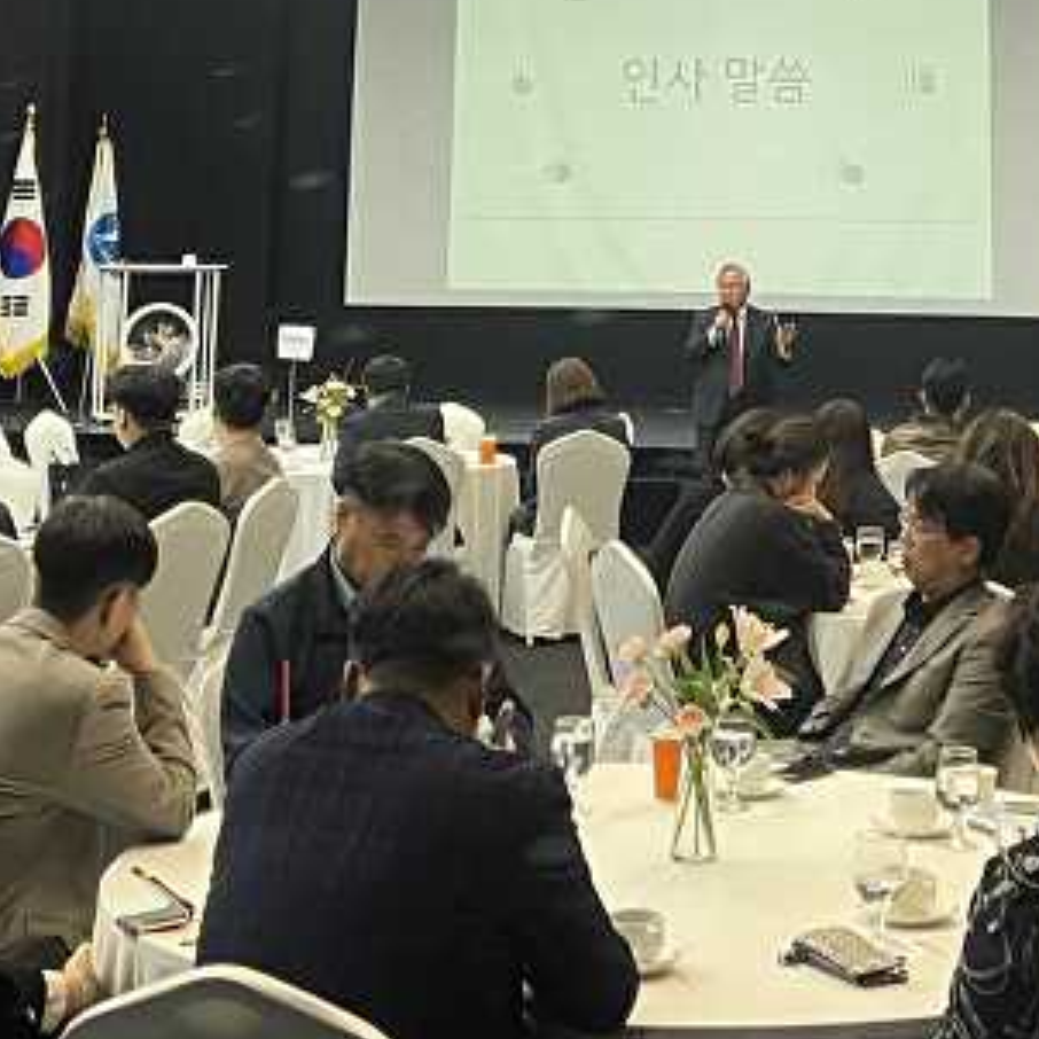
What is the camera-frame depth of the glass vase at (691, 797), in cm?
255.5
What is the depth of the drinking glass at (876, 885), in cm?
232.4
